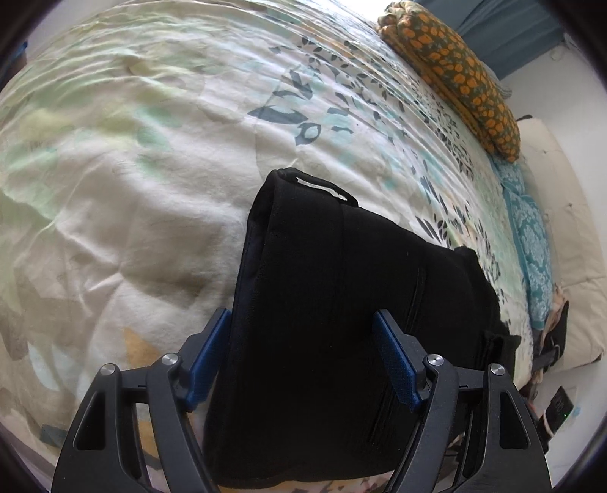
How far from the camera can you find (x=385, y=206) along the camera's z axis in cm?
21.2

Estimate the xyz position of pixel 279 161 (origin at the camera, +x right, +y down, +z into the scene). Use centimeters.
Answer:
(-1.6, -6.8, 17.0)

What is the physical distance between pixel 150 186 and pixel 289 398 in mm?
139

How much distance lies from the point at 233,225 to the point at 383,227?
0.289ft

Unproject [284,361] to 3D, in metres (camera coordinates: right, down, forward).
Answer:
(-0.007, 0.049, 0.095)

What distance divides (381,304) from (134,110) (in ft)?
0.724

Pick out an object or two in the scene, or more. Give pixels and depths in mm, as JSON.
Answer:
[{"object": "bed", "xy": [132, 189], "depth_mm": 110}, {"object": "black pants", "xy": [341, 322], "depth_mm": 108}]

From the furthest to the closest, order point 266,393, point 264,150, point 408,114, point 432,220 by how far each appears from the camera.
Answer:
point 408,114, point 432,220, point 264,150, point 266,393

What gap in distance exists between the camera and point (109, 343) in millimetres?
80

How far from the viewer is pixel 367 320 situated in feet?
0.379

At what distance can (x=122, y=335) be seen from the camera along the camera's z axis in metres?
0.086

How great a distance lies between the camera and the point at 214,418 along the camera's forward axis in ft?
0.270

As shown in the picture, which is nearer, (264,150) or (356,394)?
(356,394)

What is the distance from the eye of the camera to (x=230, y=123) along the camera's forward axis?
160 millimetres

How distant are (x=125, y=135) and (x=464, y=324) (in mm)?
336

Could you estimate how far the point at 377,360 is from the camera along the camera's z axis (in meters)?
0.117

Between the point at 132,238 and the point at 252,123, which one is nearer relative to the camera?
the point at 132,238

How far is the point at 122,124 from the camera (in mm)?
115
